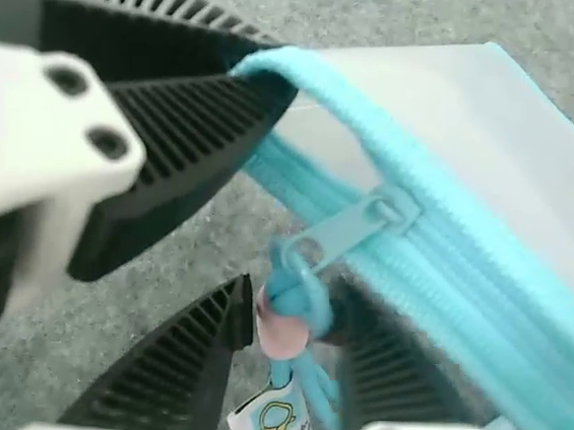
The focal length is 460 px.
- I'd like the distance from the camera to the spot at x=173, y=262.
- Around 20.2cm.
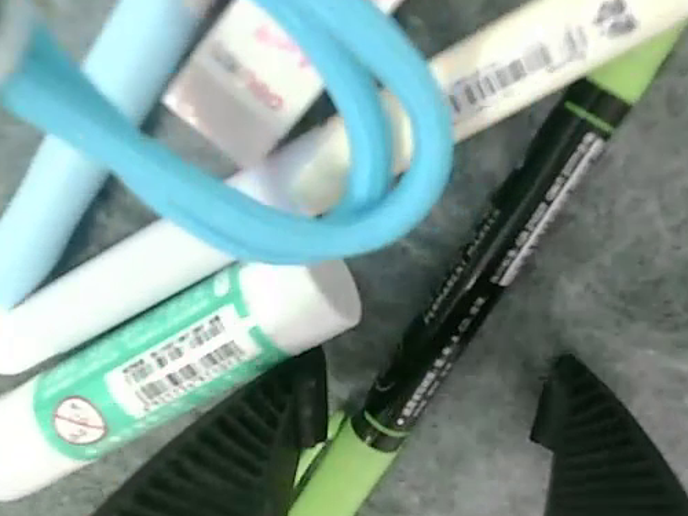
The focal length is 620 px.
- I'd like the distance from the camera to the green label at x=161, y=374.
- Around 11.3cm.
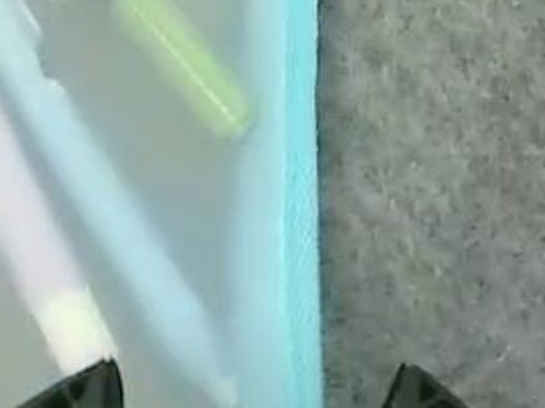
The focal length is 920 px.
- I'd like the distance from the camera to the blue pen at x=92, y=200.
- Around 19.9cm.
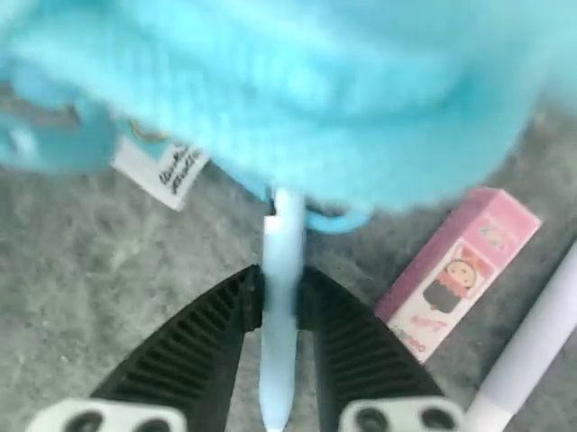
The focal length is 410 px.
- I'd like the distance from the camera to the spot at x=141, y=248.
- Around 12.6cm.
